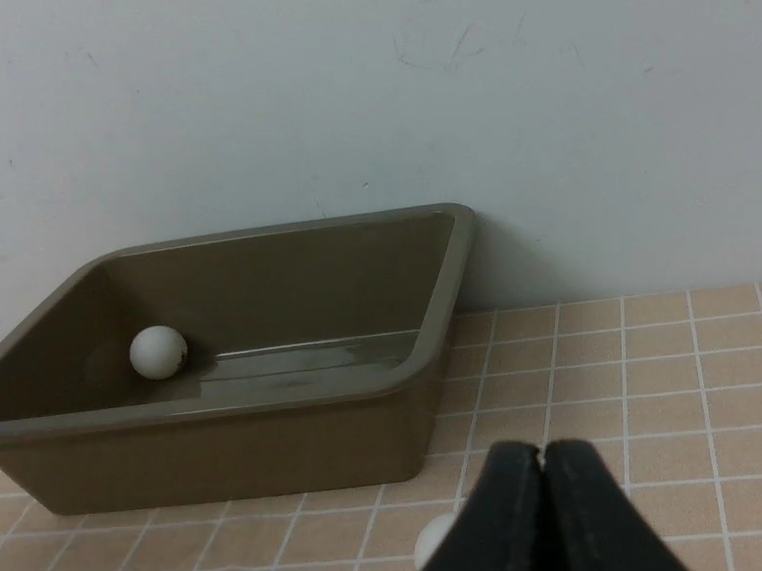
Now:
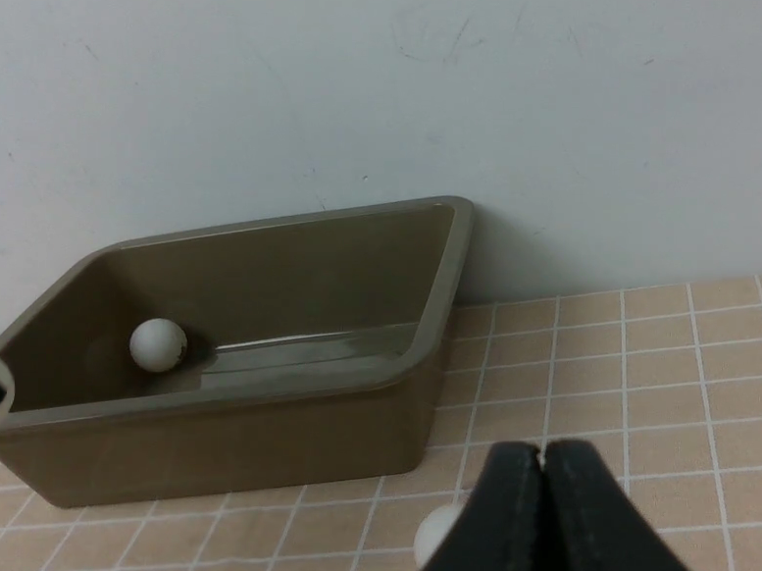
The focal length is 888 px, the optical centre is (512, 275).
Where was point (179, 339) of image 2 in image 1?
[180, 347]
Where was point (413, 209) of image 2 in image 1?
[413, 217]
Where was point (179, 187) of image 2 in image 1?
[180, 195]
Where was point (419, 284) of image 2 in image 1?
[419, 291]
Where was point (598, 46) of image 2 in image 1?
[598, 55]
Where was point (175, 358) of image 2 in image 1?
[175, 366]
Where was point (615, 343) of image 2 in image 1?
[615, 351]
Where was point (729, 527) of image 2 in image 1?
[729, 535]
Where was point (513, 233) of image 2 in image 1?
[513, 240]
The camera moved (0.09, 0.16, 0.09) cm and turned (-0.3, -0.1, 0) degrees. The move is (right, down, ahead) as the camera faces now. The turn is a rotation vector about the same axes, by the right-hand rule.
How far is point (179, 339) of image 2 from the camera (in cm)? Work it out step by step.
In image 1: (180, 347)
Lens distortion: small
With the camera's turn undone = (180, 347) rotated by (0.3, 0.1, 0) degrees = (182, 342)
Shift in x = 182 − 179 = 3 px, too small to triangulate
Estimated depth ≈ 66.7 cm
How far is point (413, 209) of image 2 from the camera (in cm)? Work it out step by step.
In image 1: (413, 217)
Lens distortion: small
With the camera's turn undone = (413, 217) rotated by (0.3, 0.1, 0) degrees = (415, 212)
Shift in y = 212 − 209 = 3 px, too small to triangulate
Estimated depth ≈ 63.2 cm
